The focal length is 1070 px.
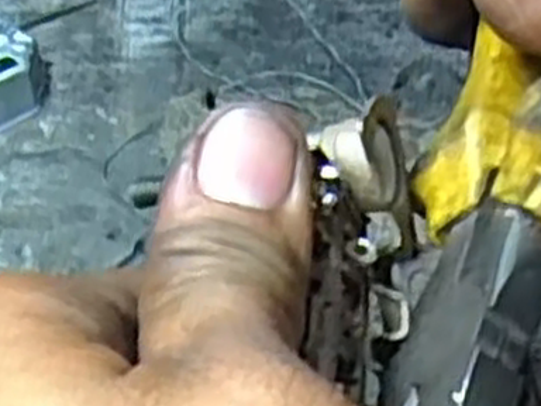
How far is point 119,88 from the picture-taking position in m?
0.707

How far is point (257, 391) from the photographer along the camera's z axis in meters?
0.120

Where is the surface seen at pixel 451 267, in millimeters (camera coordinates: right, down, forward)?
(29, 10, 178)

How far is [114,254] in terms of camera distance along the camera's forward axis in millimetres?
603

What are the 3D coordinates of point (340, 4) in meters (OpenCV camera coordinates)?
(0.049, -0.141, 0.771)

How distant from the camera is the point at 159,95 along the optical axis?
0.697 m

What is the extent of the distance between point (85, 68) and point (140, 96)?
0.052 metres

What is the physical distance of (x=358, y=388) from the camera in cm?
18.0

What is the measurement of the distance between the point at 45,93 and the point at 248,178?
22.13 inches

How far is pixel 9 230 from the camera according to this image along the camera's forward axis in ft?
2.022

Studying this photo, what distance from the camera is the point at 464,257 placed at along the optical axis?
17.7 centimetres

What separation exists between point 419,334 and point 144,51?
57.9 centimetres

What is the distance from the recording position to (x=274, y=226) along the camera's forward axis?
160 millimetres

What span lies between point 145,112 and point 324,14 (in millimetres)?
157

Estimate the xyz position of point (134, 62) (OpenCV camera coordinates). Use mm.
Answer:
(-93, -96, 725)

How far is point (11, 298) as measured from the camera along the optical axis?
14.1 centimetres
